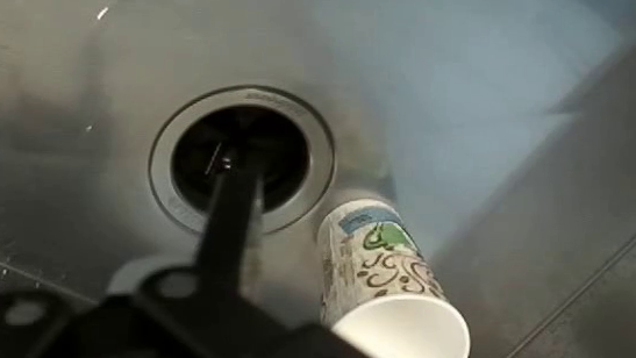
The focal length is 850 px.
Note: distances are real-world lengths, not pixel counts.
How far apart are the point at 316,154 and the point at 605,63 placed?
0.203 m

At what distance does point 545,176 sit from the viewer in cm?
60.8

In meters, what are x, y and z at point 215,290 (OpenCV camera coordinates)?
(-0.014, 0.015, 0.117)

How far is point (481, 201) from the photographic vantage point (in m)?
0.608

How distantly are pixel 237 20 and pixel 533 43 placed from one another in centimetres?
19.4

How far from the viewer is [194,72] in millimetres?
515

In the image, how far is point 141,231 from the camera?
56.1 cm

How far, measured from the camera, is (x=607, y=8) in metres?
0.543

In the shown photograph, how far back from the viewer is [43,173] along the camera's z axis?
527mm

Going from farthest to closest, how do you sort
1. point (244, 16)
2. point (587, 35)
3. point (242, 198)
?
point (587, 35) → point (244, 16) → point (242, 198)

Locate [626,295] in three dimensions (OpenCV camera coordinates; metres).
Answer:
(0.243, 0.092, 0.680)

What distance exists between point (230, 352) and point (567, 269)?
592 millimetres

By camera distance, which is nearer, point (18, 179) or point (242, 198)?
point (242, 198)

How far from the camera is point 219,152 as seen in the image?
1.839ft

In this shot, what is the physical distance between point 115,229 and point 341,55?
0.184 metres

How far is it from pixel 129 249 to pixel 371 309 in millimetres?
178

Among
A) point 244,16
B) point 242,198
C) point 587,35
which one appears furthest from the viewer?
point 587,35

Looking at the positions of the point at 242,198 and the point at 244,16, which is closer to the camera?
the point at 242,198

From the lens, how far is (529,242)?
0.635 metres

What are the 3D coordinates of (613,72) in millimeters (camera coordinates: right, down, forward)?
(200, -72, 571)

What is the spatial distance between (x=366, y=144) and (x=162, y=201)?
0.138m

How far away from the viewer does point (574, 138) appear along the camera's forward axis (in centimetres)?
59.5
